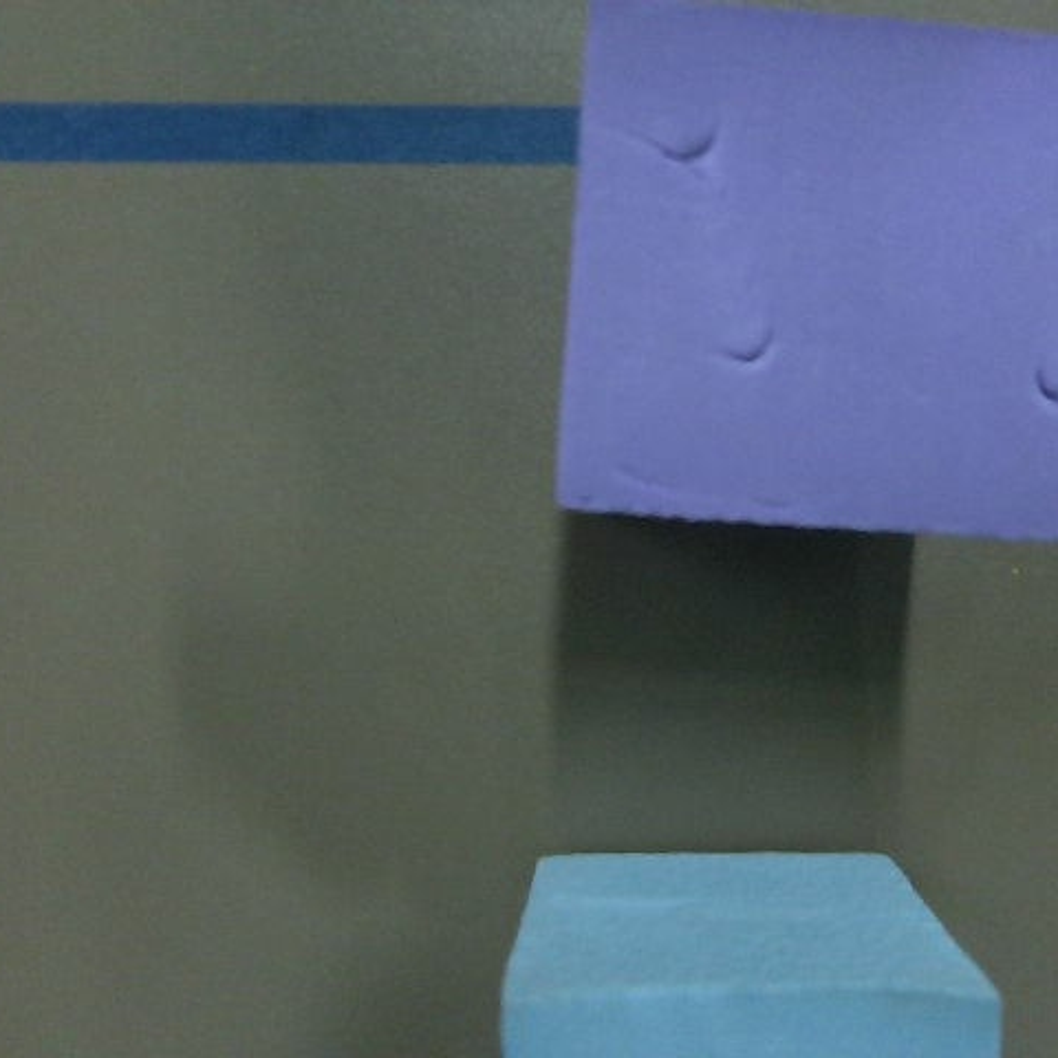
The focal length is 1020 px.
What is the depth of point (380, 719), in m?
0.177
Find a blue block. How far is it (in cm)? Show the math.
Position in the image: (757, 953)
Endpoints: (512, 955), (964, 955)
Size in pixels = 964 - 512 = 452 px
Physical size: about 5.9 cm
Distance = focal length * physical size / size in pixels = 1020 * 5.9 / 452 = 13.3 cm
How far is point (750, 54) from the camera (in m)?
0.117
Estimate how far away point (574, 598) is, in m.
0.177
